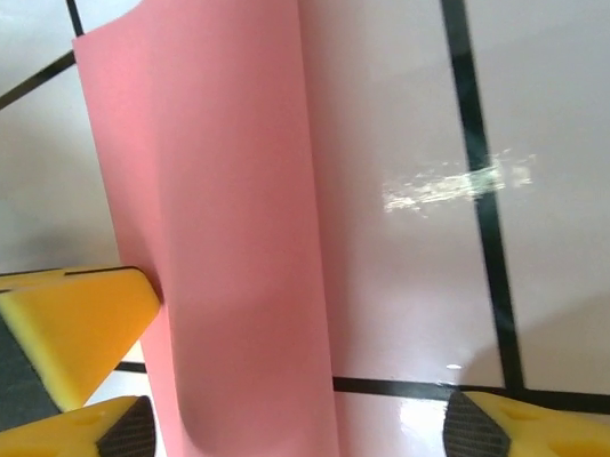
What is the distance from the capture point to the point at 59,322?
0.352 feet

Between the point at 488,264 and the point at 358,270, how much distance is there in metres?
0.027

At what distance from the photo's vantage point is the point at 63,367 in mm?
106

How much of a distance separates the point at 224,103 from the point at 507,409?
7.5 cm

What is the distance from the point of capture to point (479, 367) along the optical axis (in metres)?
0.090

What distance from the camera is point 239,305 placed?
0.295 ft

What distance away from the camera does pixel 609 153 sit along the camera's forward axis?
72 mm

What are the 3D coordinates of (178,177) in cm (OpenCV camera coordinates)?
(-2.6, -1.0, 9.1)

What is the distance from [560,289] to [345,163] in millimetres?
46

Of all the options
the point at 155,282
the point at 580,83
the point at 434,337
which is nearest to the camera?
the point at 580,83

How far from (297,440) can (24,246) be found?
13.8 cm

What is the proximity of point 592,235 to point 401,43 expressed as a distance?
47 millimetres

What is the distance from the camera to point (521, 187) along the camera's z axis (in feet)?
0.261

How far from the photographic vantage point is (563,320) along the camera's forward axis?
0.264 feet

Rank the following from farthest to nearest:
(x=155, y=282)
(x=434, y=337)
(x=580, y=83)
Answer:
1. (x=155, y=282)
2. (x=434, y=337)
3. (x=580, y=83)

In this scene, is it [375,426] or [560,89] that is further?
[375,426]

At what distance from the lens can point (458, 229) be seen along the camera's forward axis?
86mm

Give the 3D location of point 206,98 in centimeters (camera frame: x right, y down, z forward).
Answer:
(-1.8, -2.4, 8.5)

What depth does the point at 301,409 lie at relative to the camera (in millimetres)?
97

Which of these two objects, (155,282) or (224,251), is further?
(155,282)

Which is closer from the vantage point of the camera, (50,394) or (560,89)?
(560,89)

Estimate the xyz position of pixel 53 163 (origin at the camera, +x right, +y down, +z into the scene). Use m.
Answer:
(-0.085, -0.022, 0.150)
